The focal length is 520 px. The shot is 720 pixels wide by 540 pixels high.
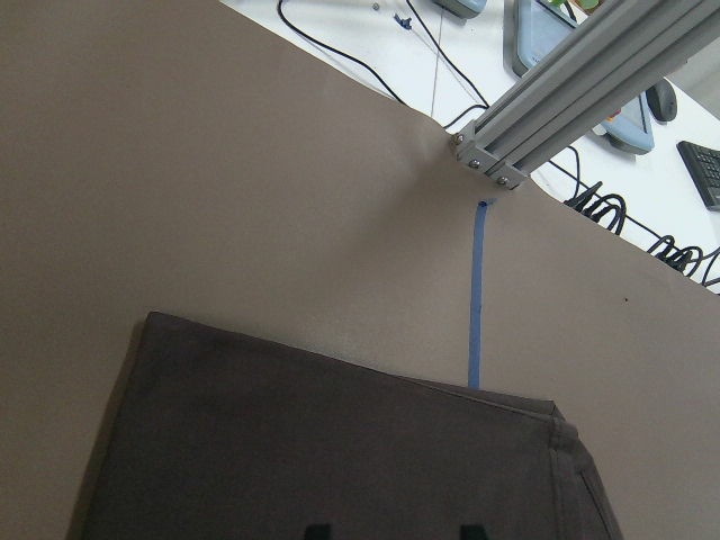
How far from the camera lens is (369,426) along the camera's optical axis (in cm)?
31.2

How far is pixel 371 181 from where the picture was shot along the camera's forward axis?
396 mm

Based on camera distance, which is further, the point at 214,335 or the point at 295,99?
the point at 295,99

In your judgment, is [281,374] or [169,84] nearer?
[281,374]

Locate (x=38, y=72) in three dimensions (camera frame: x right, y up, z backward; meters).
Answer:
(-0.183, 0.114, -0.296)

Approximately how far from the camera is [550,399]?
0.400 metres

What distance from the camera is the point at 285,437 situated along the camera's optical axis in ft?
0.929

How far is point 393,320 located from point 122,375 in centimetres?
17.1

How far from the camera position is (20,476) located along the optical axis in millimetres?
219

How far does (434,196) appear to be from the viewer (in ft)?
1.395

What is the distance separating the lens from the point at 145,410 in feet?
0.830

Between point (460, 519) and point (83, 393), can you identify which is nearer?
point (83, 393)

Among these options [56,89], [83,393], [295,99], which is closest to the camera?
[83,393]

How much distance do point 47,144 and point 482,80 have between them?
23.73 inches

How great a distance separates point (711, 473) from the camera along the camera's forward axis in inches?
18.40

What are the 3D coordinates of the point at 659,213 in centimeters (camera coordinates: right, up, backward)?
(47.7, 9.6, -83.2)

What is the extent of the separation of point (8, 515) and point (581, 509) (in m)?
0.346

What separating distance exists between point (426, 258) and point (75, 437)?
9.96 inches

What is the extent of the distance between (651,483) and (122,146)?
0.461 metres

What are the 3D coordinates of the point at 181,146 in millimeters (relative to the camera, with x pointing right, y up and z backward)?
(-111, 78, -324)

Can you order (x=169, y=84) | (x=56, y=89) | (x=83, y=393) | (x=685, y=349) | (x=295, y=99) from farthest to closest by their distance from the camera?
(x=685, y=349) → (x=295, y=99) → (x=169, y=84) → (x=56, y=89) → (x=83, y=393)

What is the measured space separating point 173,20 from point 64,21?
71 mm

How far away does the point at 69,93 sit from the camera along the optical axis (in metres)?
0.300
